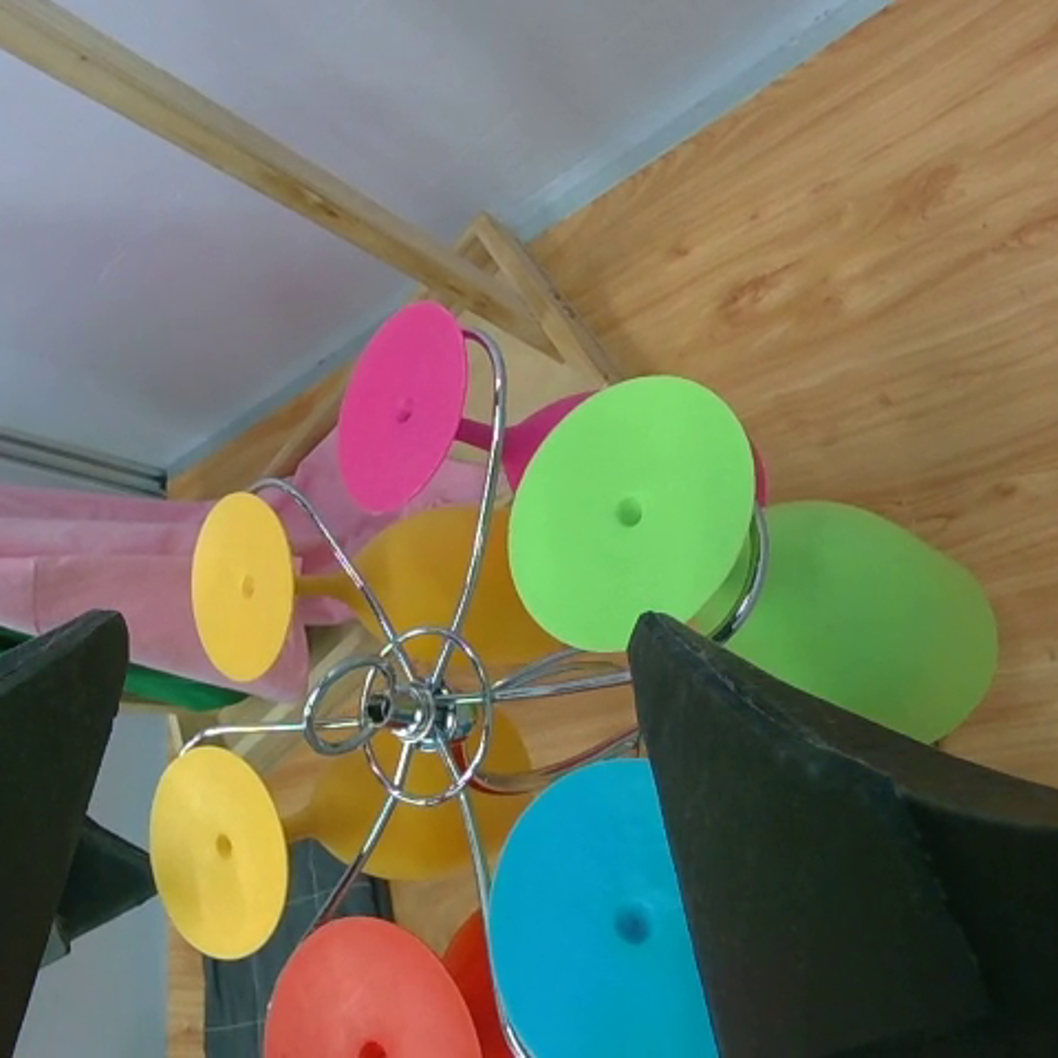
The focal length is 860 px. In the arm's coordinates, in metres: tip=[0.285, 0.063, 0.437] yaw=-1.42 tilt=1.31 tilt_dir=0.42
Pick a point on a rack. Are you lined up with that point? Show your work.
Rack: at (415, 710)
Where the gripper would land if lowered straight down: (979, 754)
Gap right in the image ≈ -0.086 m
Gap up in the image ≈ 0.003 m
Image right, in the arm's axes = (cos(yaw), sin(yaw)) = (cos(-1.42), sin(-1.42)) = (0.150, -0.989)
Image up, in the arm's axes = (-sin(yaw), cos(yaw)) = (0.989, 0.150)
Move = gap right * image right + gap up * image up = -0.086 * (0.150, -0.989) + 0.003 * (0.989, 0.150) = (-0.010, 0.086) m
Target = tip + move = (0.285, 0.063) + (-0.010, 0.086) = (0.275, 0.149) m
Distance to move = sqrt((-0.010)^2 + 0.086^2) = 0.087 m
Lined up (within 0.02 m)? 0.087 >= 0.02, so no
